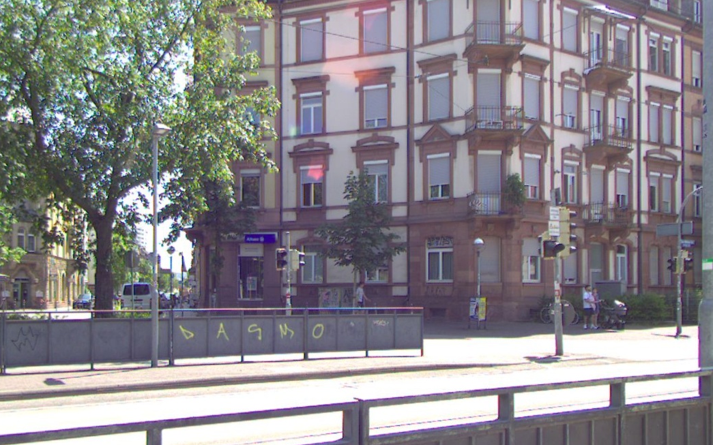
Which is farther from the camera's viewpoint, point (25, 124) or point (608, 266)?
point (608, 266)

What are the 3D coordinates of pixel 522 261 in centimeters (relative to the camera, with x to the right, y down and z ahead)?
(768, 180, 3258)

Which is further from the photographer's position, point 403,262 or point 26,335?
point 403,262

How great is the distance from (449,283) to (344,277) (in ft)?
17.4

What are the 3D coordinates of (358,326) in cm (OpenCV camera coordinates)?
(3, 210, 1408)

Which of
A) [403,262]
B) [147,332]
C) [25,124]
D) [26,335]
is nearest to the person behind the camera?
[26,335]

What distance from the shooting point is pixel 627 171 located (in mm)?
37470

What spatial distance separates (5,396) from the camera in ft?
26.8

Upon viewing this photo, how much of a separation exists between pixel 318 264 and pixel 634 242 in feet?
55.2

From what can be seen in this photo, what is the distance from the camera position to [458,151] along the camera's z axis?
31794 mm

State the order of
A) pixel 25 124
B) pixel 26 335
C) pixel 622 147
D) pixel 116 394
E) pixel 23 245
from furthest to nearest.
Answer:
pixel 23 245 > pixel 622 147 > pixel 25 124 > pixel 26 335 > pixel 116 394

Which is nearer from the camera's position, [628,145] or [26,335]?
[26,335]

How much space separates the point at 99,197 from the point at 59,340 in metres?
10.7

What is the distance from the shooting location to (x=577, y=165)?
3520cm

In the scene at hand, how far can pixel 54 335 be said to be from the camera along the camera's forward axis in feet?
34.7

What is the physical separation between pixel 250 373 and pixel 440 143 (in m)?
23.2

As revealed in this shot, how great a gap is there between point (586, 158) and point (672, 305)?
9.65 m

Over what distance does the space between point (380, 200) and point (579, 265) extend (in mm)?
11680

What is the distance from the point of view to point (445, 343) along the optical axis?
681 inches

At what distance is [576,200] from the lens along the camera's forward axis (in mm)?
34684

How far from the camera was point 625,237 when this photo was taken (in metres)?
37.1

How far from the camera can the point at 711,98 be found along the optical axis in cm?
385

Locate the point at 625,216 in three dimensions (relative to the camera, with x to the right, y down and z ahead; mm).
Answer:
(13900, -208, 37110)
